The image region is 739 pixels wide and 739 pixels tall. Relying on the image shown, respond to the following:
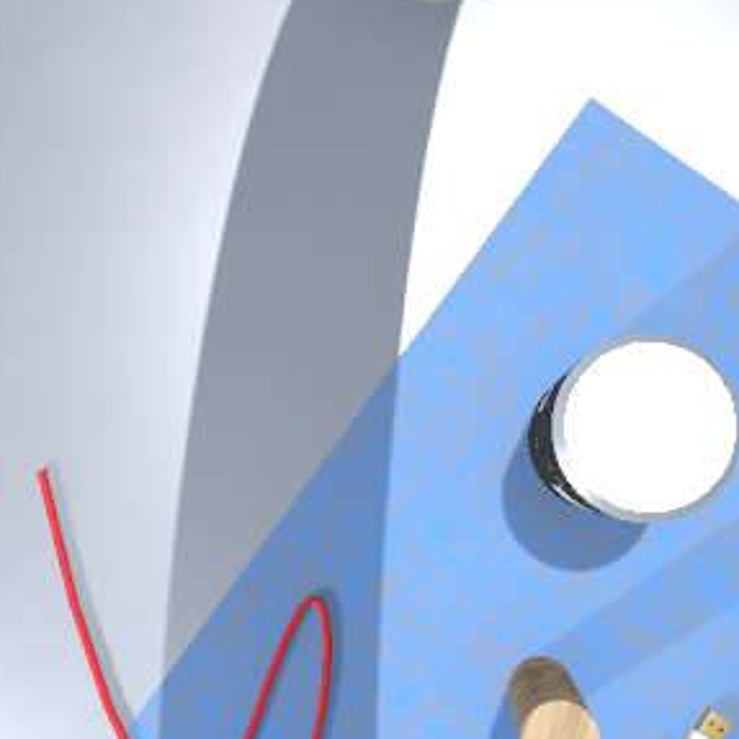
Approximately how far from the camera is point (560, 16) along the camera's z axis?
0.456m

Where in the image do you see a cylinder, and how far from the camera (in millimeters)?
(552,719), 338 millimeters

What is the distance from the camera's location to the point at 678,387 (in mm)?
311

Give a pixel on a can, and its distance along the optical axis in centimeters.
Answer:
(639, 431), 31.1 centimeters

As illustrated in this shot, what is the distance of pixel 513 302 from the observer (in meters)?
0.442

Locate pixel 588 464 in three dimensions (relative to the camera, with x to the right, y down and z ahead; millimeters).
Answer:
(75, 33, 311)

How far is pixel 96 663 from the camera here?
0.439 metres

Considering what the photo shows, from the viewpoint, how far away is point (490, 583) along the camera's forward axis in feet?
1.406

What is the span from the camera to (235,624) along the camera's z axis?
0.438 m

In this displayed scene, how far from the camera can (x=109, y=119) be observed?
1.548 ft

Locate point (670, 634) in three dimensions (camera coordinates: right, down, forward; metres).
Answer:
(0.141, 0.124, 0.418)

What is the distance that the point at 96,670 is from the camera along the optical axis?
438 millimetres
